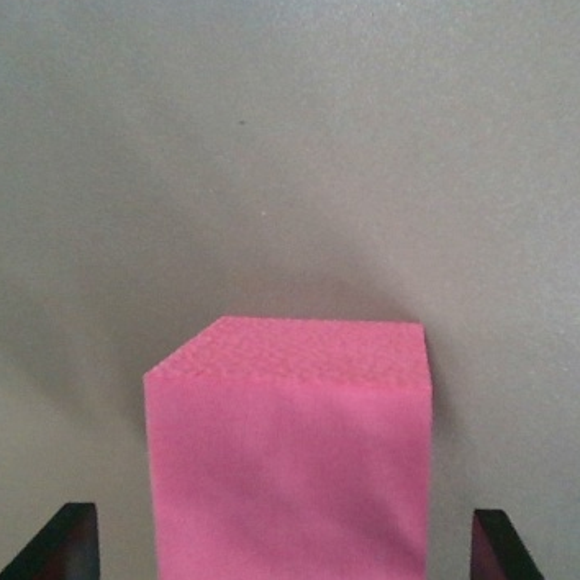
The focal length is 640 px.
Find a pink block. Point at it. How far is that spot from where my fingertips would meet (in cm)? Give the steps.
Where the fingertips would meet: at (286, 540), depth ≈ 16.4 cm
Pink block: at (290, 425), depth ≈ 13.0 cm
Forward = object depth − fingertip depth = 13.0 − 16.4 = -3.4 cm
Right of the fingertips ≈ 0.3 cm
Down from the fingertips ≈ -3.7 cm
Distance = √(forward² + right² + down²) = √((-3.4)² + 0.3² + (-3.7)²) = 5.0 cm
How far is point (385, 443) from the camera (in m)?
0.128
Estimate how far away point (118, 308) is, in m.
0.193
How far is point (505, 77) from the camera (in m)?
0.167
